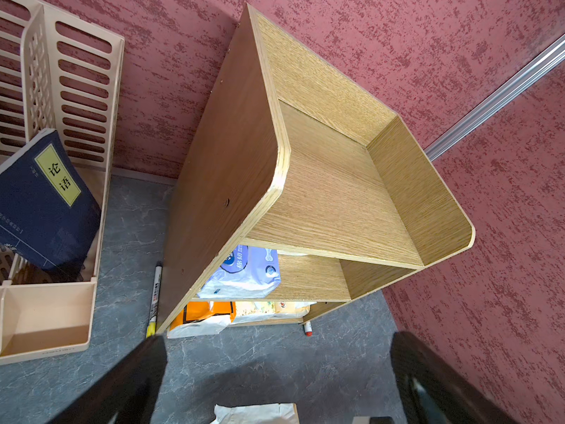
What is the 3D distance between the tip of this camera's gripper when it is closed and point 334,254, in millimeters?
176

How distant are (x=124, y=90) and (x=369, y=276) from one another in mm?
535

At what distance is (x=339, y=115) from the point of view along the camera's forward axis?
426 millimetres

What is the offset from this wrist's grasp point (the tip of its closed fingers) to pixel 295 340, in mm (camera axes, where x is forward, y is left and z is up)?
(443, -29, -221)

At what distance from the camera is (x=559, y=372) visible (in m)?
0.531

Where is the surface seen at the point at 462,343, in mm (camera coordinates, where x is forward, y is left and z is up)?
(675, -506, -346)

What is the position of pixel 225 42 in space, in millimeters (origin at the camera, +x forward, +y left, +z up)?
(391, 95, 263)

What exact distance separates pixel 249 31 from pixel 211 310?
1.171 ft

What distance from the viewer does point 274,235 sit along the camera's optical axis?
0.220m

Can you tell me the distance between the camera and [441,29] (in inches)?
18.35

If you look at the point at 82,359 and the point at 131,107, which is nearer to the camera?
the point at 82,359

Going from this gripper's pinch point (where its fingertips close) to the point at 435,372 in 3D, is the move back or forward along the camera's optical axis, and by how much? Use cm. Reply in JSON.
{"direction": "back", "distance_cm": 2.3}

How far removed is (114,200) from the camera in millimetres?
477

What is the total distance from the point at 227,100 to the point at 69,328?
37.7 cm

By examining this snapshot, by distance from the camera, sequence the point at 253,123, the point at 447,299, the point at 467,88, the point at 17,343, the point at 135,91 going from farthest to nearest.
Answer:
the point at 447,299 > the point at 467,88 > the point at 135,91 > the point at 17,343 > the point at 253,123

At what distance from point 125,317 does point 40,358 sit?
0.103m

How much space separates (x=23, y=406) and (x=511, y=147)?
3.501ft

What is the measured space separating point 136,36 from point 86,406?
0.451 metres

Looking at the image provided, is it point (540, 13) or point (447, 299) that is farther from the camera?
point (447, 299)

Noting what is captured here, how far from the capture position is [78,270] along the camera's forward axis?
37.9 cm

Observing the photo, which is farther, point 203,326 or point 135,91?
point 135,91

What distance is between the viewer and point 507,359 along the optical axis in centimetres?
59.9

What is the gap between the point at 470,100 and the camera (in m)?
0.660

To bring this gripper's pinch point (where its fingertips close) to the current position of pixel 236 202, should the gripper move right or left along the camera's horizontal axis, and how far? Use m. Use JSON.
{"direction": "left", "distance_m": 0.037}

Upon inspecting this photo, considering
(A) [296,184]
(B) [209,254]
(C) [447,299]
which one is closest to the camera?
(B) [209,254]

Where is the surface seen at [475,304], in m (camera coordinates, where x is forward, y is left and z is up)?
(0.662, -0.532, -0.238)

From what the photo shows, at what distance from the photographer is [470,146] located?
0.714 meters
